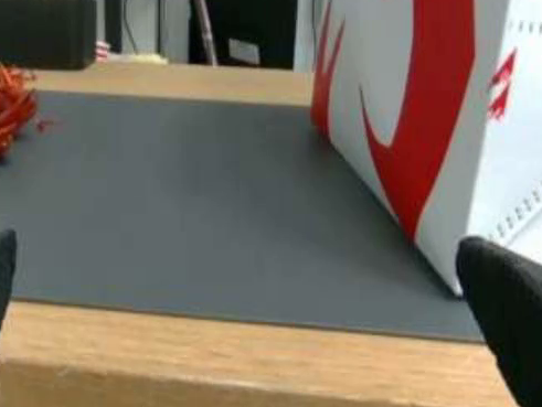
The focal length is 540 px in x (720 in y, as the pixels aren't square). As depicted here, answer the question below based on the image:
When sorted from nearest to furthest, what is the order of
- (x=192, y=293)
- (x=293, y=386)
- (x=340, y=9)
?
(x=293, y=386) < (x=192, y=293) < (x=340, y=9)

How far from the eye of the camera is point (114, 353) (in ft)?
0.675

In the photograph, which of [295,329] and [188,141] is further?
[188,141]

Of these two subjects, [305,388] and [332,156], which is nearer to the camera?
[305,388]

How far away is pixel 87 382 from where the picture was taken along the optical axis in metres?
0.197

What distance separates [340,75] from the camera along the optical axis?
406 mm

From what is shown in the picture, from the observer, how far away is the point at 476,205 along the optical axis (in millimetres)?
254

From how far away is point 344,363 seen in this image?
217mm

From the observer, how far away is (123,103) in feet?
1.866

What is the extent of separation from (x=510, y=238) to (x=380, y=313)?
66 millimetres

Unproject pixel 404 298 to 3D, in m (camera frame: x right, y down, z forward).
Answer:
(0.061, 0.034, 0.263)

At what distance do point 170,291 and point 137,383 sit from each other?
0.183 ft

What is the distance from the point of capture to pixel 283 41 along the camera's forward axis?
2644 mm

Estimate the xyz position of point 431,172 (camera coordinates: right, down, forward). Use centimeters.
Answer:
(7.9, -1.1, 28.6)

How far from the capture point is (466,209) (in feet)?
0.845

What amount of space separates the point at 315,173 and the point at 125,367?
236mm

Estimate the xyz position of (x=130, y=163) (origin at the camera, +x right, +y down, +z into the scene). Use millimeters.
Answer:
(-108, -23, 399)

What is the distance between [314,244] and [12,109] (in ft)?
0.879

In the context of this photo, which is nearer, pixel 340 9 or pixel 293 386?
pixel 293 386

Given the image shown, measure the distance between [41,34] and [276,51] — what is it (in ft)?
6.676

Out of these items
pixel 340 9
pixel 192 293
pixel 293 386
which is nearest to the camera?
pixel 293 386

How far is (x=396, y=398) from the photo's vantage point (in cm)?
20.2

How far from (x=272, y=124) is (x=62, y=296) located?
0.317 meters
